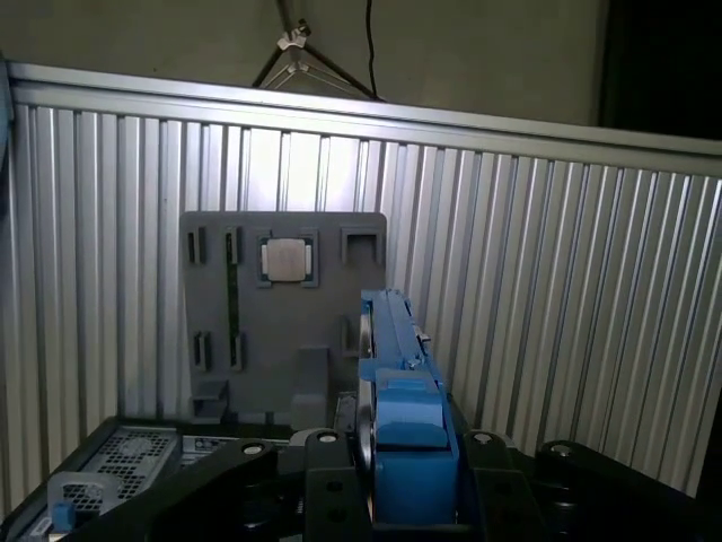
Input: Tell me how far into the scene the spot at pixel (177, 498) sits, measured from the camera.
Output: 87 millimeters
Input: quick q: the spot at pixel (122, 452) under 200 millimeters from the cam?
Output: nope
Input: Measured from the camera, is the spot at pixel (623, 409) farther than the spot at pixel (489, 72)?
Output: nope
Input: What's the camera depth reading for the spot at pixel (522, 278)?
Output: 488 millimeters
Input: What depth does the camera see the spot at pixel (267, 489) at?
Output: 104 millimeters
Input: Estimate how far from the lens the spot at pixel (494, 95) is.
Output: 1240 millimeters
